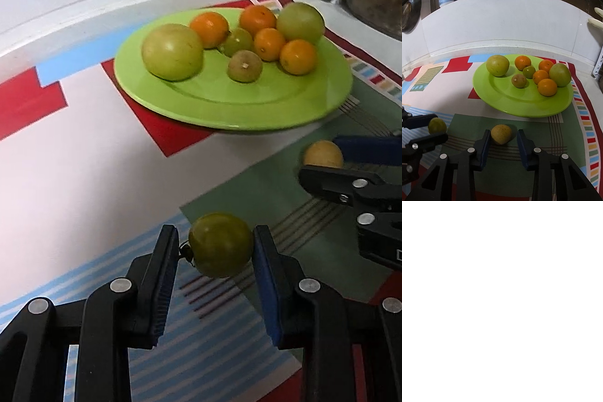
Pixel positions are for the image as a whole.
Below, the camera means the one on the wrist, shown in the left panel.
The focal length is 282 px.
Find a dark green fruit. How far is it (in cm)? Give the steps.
Location: (220, 250)
Endpoints: (206, 276), (232, 214)
Size in pixels = √((232 - 206)² + (276 - 214)²) = 67 px
Real size ≈ 2.7 cm
Depth = focal length · real size / size in pixels = 282 · 2.7 / 67 = 11.4 cm
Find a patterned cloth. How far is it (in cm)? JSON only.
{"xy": [26, 181], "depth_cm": 16.9}
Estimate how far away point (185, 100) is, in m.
0.201
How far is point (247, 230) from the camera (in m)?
0.112
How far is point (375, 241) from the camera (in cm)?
9.2
